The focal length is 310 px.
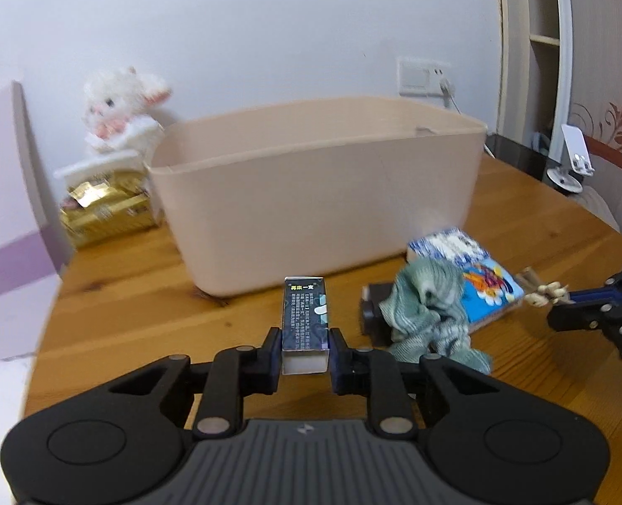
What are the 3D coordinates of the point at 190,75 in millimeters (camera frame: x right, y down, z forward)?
(-220, -328, 477)

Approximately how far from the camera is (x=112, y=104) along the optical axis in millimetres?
364

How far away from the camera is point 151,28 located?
1.297 ft

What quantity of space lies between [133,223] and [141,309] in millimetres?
158

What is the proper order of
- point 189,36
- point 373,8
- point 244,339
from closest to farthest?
point 244,339
point 189,36
point 373,8

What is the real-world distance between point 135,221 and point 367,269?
0.293m

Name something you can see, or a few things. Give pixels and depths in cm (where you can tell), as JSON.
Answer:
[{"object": "beige plastic bin", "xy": [318, 187], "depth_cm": 20.2}, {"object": "white plush toy", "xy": [116, 100], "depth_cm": 36.5}, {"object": "purple-and-white box", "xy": [3, 221]}, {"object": "gold box", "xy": [104, 213], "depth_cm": 33.2}]

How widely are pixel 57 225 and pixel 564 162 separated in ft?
4.206

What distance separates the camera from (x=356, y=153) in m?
0.194

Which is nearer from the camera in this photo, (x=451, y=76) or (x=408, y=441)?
(x=408, y=441)

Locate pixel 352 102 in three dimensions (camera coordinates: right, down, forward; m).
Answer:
(0.055, -0.197, 0.374)

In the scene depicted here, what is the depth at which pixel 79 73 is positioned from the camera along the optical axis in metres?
0.379

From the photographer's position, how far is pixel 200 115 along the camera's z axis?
0.527 m

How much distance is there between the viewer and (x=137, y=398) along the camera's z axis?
63 millimetres

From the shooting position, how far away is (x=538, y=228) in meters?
0.313

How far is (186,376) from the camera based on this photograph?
0.282ft

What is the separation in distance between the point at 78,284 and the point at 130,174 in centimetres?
15.8

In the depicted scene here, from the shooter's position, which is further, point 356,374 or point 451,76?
point 451,76
